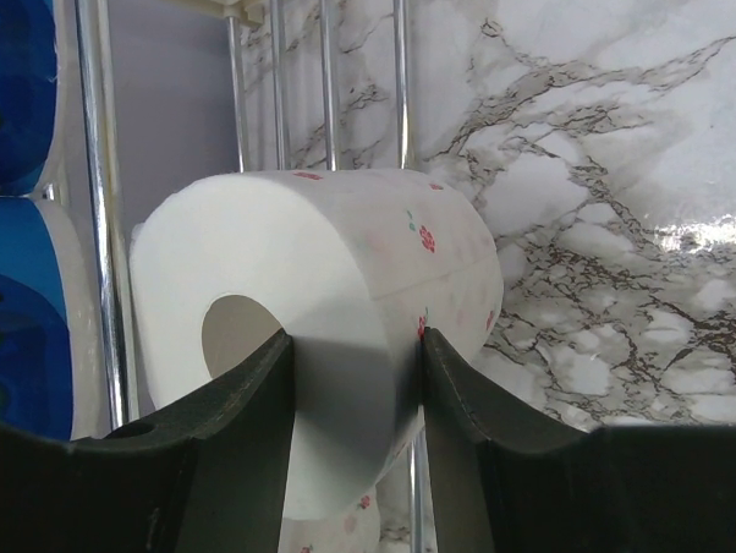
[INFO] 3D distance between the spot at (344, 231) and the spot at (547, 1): 7.8 inches
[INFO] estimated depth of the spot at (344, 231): 4.8 inches
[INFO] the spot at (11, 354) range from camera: 6.2 inches
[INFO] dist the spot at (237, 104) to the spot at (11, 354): 11.7 inches
